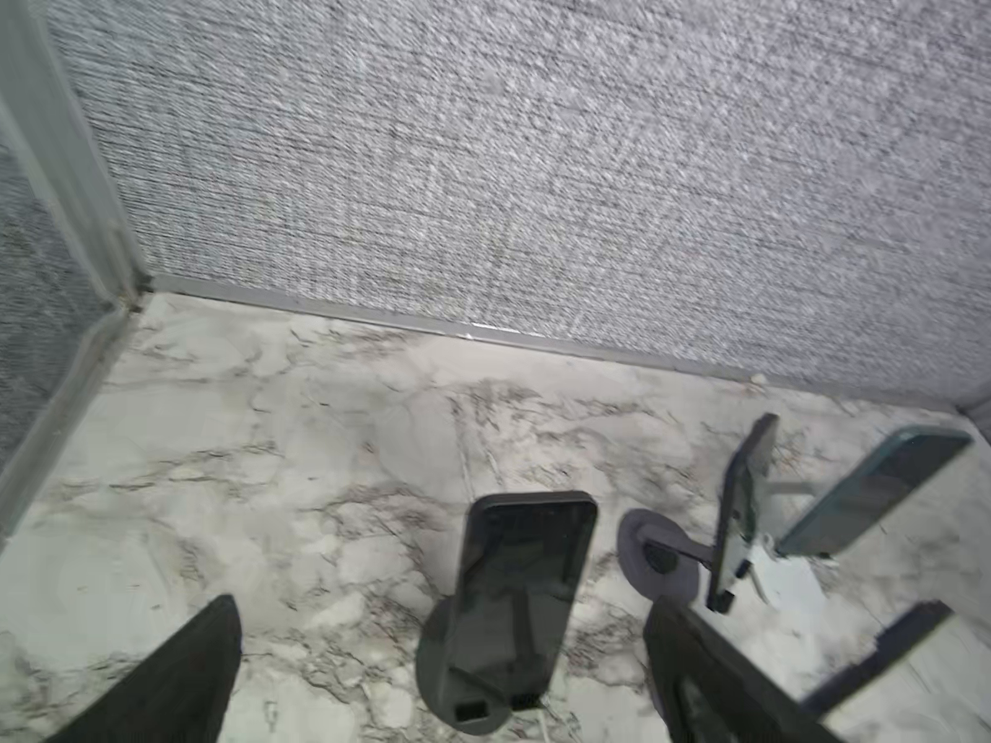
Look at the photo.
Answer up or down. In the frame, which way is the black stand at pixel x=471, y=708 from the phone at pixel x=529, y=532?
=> Down.
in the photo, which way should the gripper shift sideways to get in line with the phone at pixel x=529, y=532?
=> Right.
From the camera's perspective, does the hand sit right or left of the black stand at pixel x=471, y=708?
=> Left.
